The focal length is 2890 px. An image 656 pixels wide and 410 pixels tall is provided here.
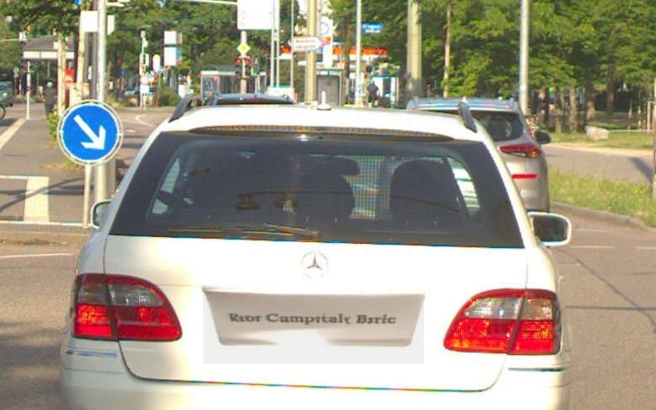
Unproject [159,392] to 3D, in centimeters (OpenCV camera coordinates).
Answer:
(-53, 58, 909)

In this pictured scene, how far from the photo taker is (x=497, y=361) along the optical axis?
9.15 meters

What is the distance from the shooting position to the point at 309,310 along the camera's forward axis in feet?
31.9

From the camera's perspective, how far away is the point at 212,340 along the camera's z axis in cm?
911

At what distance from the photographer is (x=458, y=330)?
9.10 metres

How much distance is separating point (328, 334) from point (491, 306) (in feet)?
1.78

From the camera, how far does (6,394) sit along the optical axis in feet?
47.3

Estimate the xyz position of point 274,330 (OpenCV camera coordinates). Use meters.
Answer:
(-0.17, 0.39, 9.19)

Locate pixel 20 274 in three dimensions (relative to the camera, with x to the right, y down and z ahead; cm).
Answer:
(-255, 57, 2387)

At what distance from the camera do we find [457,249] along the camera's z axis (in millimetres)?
9213

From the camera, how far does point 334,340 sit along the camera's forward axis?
9.16 meters

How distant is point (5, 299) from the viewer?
20956 millimetres

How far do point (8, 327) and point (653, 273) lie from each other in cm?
982

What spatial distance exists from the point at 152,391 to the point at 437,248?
3.31ft

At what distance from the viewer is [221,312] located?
29.8 ft
